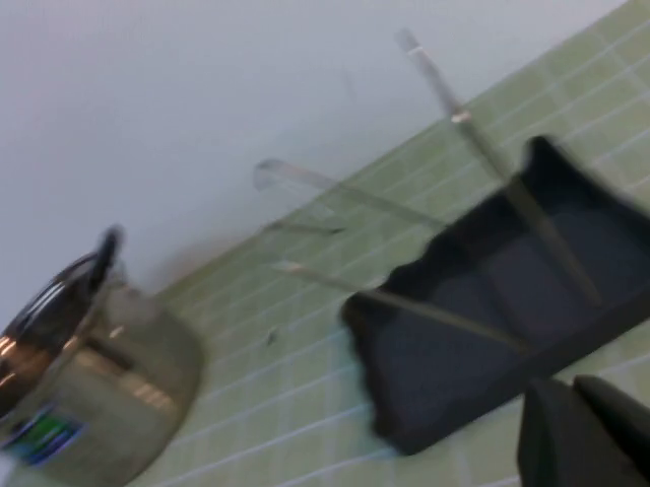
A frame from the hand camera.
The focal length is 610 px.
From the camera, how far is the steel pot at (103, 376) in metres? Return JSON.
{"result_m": 0.522}
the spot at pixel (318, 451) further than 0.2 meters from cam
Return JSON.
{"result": true}
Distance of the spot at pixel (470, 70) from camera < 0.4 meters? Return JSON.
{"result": false}
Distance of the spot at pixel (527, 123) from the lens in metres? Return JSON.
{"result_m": 0.509}
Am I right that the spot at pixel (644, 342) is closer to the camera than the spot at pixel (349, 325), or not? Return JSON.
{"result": true}
